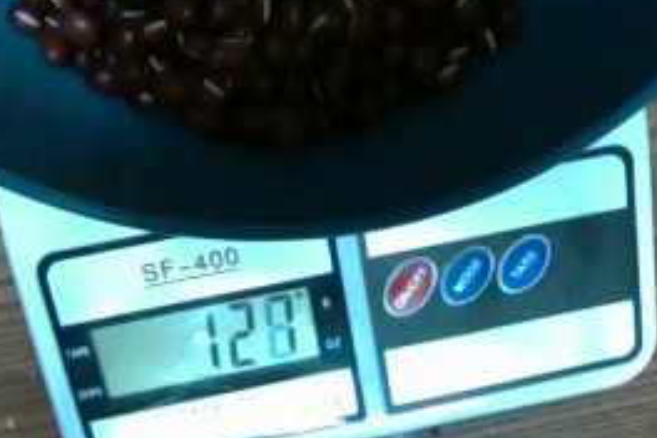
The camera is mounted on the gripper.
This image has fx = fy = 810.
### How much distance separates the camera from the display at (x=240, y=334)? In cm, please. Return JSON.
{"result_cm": 19.5}

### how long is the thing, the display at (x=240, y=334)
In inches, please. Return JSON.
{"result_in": 2.0}

